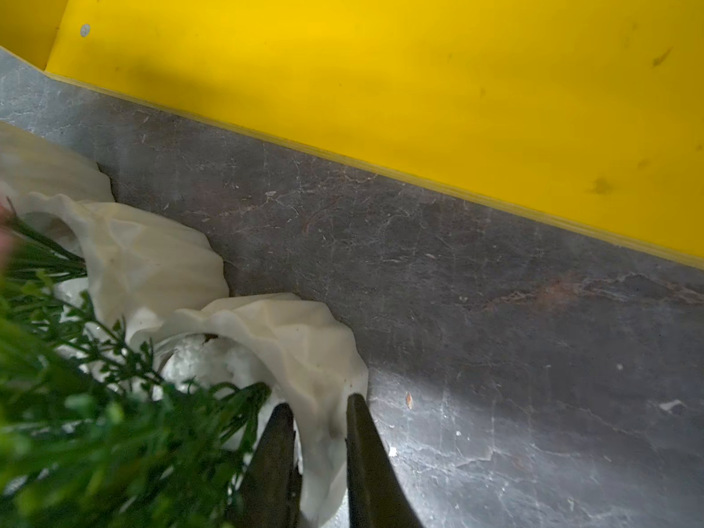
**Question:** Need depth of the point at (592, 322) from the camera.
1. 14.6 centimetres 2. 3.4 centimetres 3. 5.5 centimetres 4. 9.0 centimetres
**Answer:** 1.

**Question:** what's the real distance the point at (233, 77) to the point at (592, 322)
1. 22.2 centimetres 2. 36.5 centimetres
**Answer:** 1.

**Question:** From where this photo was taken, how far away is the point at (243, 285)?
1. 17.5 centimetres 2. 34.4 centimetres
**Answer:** 1.

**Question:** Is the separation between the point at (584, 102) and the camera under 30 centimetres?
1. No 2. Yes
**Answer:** 2.

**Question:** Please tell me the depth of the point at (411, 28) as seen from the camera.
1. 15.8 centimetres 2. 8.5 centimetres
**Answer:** 1.

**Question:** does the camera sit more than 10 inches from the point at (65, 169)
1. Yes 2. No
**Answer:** 2.

